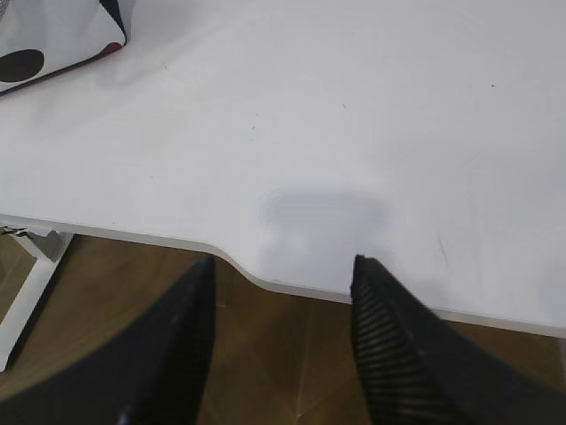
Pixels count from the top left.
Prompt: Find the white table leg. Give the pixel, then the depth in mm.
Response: (29, 293), 1113 mm

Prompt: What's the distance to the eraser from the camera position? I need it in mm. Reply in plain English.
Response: I can't spot any eraser.

